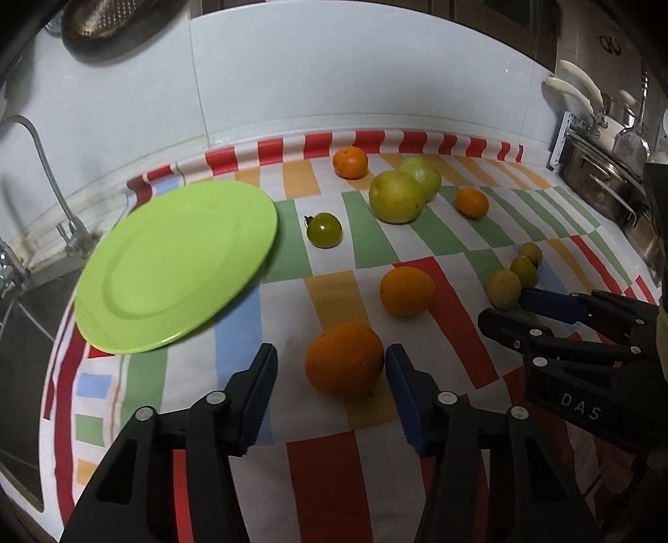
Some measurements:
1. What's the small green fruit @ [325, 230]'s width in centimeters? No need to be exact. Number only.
3
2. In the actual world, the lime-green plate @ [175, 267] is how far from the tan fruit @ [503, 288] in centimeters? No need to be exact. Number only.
26
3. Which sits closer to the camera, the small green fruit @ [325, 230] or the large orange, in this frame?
large orange
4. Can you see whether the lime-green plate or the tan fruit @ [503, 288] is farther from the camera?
lime-green plate
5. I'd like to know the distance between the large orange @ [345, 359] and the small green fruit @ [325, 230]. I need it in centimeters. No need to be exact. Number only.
11
